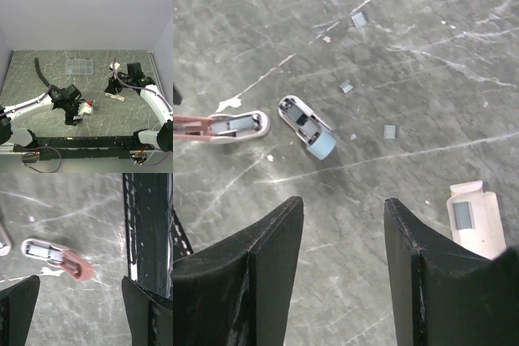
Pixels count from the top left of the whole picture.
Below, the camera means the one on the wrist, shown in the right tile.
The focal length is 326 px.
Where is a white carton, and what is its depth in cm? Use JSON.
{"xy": [476, 223], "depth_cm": 29.5}
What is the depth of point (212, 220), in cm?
36.3
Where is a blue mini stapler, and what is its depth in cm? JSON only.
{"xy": [306, 126], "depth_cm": 32.7}
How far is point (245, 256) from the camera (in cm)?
8.2
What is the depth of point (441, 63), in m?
0.32
